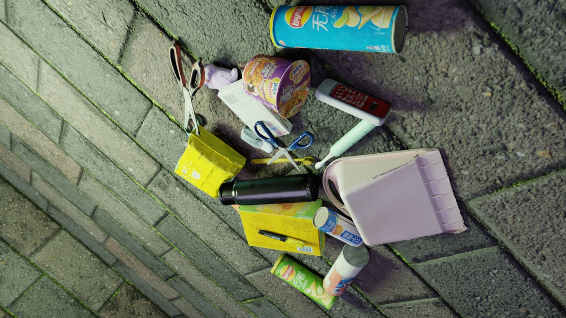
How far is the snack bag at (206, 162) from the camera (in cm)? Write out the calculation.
Edge pixels: (190, 133), (240, 170)
True size parallel to the image plane ≈ 16.7 cm
Size in the image = √((240 - 190)² + (170 - 133)²) = 62 px
Focal length ≈ 410 px
Distance from the camera = focal length × true size / size in the image = 410 × 16.7 / 62 = 110.4 cm
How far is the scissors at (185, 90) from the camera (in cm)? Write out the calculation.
Edge pixels: (176, 42), (194, 129)
True size parallel to the image plane ≈ 20.5 cm
Size in the image = √((194 - 176)² + (129 - 42)²) = 89 px
Distance from the camera = focal length × true size / size in the image = 410 × 20.5 / 89 = 94.4 cm
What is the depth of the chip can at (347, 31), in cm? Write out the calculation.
Edge pixels: (269, 29), (407, 29)
True size parallel to the image plane ≈ 21.9 cm
Size in the image = 407 - 269 = 138 px
Distance from the camera = focal length × true size / size in the image = 410 × 21.9 / 138 = 65.1 cm
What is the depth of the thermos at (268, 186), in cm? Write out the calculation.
Edge pixels: (218, 196), (318, 186)
True size parallel to the image plane ≈ 24.7 cm
Size in the image = √((318 - 218)² + (196 - 186)²) = 100 px
Distance from the camera = focal length × true size / size in the image = 410 × 24.7 / 100 = 101.3 cm
